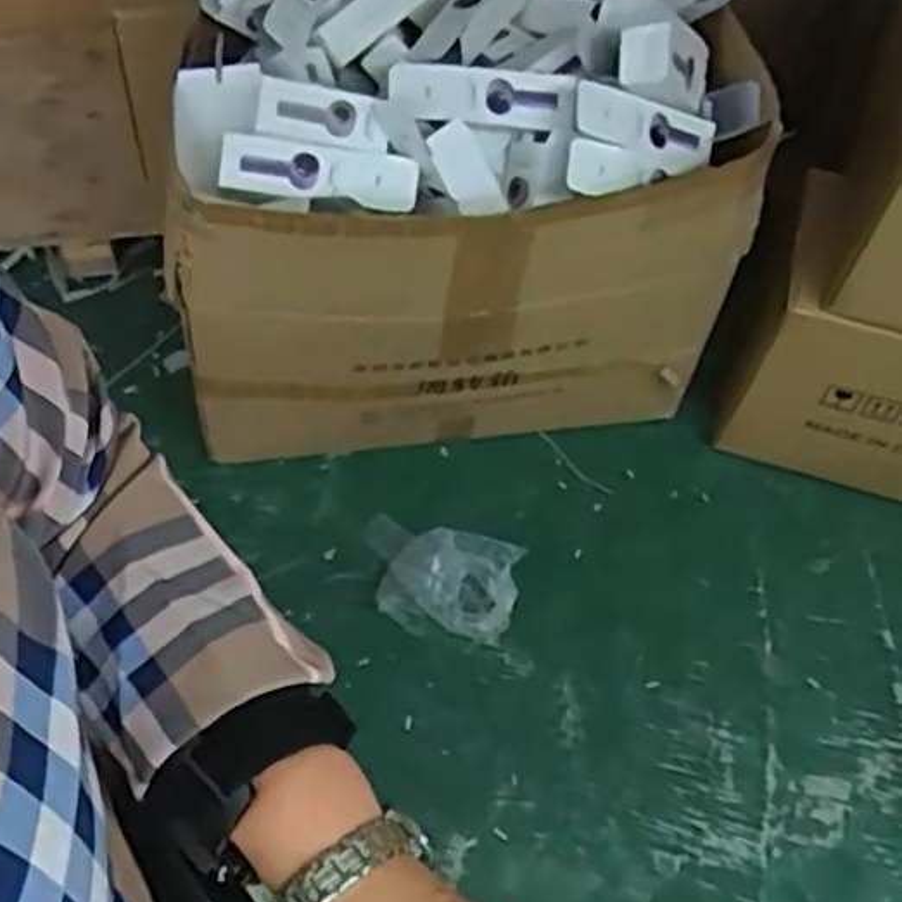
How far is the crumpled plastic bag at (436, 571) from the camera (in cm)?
153.2
